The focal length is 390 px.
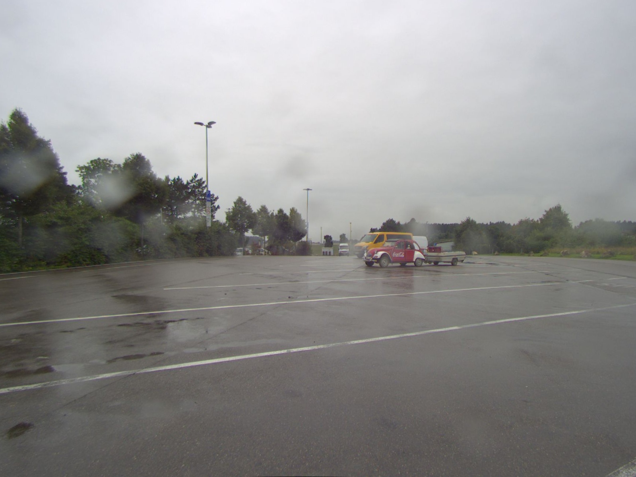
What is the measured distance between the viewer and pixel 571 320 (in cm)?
771

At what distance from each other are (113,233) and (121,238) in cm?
65

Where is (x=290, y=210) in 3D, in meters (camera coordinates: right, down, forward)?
(-3.92, -3.77, 55.22)

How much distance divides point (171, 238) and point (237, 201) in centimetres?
1135

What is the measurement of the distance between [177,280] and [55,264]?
8572 millimetres

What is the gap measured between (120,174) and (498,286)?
2087 cm

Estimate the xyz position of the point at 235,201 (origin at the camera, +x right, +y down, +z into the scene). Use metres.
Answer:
(-8.00, -3.46, 37.56)

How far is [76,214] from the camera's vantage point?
18.7 metres

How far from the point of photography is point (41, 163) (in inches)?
636

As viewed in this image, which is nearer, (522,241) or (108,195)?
(108,195)

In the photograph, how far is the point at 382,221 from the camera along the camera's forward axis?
2234 inches

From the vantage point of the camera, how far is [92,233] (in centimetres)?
1934

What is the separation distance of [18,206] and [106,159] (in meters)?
46.2

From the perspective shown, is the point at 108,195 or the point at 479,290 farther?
the point at 108,195

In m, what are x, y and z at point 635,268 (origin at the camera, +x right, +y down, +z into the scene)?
(16.28, 1.48, 20.79)

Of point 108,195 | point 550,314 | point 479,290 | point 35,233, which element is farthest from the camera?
point 108,195

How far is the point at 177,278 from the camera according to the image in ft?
43.5

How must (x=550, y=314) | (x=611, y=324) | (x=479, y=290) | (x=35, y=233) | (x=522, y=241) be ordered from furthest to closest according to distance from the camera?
(x=522, y=241) > (x=35, y=233) > (x=479, y=290) > (x=550, y=314) > (x=611, y=324)

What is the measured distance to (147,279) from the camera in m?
12.5

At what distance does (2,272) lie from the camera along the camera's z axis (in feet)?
48.7

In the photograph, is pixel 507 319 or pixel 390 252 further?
pixel 390 252

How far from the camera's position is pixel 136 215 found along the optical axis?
23.3 metres

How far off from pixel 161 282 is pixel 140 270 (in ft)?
14.9
